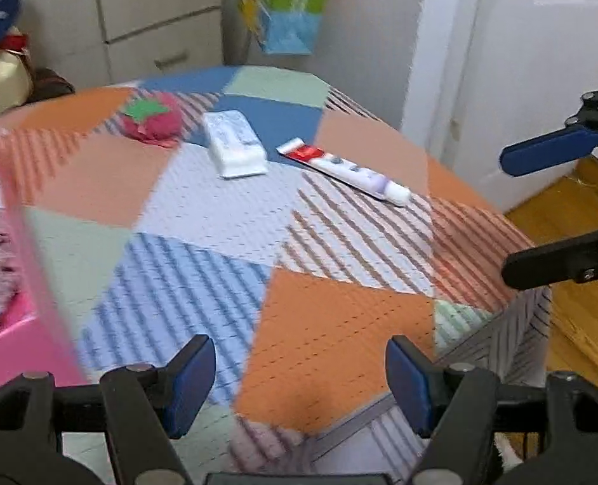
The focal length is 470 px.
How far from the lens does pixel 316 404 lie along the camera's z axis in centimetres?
28.7

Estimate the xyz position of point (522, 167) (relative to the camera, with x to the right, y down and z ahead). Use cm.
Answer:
(12.5, -4.1, 24.2)

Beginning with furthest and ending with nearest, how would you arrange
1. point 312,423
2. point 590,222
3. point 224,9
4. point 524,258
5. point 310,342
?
point 590,222 > point 224,9 > point 310,342 > point 312,423 > point 524,258

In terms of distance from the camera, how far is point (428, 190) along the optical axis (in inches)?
17.40

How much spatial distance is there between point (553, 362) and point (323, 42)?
37.33 inches

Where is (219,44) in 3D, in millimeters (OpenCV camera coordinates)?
(-226, -566, 1264)

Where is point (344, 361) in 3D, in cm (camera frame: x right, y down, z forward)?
(3.0, 7.9, 31.0)

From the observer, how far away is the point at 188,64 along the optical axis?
4.060 ft

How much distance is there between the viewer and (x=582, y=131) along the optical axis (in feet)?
0.70

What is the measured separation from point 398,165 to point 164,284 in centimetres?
25.8

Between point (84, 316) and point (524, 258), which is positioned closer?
point (524, 258)

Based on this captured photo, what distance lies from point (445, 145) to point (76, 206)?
810 millimetres

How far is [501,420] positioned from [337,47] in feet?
3.05

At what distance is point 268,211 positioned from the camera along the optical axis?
0.41m

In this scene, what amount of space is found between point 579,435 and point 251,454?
22.6cm

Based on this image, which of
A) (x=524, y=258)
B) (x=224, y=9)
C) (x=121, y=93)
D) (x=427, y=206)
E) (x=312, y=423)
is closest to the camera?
(x=524, y=258)

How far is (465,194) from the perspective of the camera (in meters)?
0.44

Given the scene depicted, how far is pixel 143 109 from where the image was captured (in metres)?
0.45

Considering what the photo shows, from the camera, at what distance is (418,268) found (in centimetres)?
37.0

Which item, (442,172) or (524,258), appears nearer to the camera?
(524,258)

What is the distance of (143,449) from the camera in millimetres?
67

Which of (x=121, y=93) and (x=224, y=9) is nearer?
(x=121, y=93)

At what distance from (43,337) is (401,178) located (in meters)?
0.35
